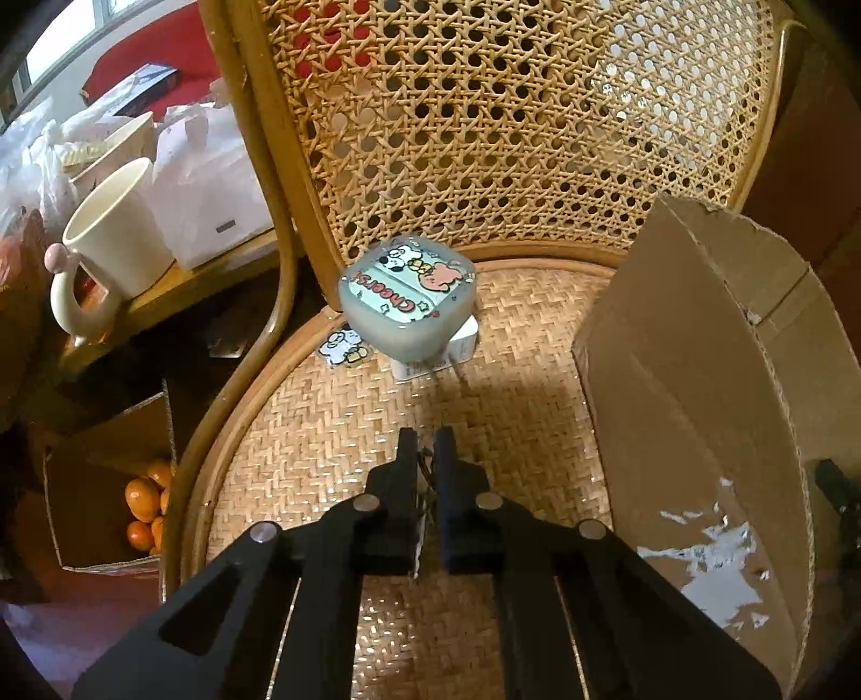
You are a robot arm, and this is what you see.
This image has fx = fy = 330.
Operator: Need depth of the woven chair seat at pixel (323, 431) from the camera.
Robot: 158 mm
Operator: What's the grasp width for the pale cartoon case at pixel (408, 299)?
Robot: 58 mm
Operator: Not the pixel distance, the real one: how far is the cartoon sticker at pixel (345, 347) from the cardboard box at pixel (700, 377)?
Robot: 170 mm
